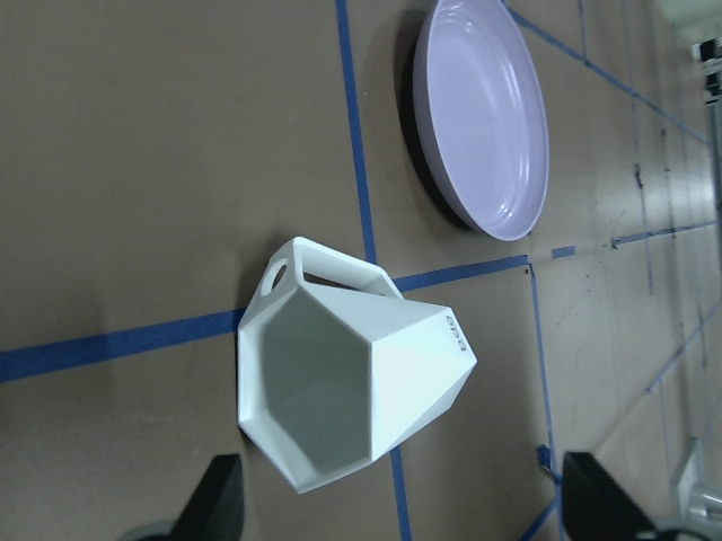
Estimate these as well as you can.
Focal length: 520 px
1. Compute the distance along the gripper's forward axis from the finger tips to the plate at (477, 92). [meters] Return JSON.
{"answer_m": 0.290}
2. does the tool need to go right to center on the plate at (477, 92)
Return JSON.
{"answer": true}
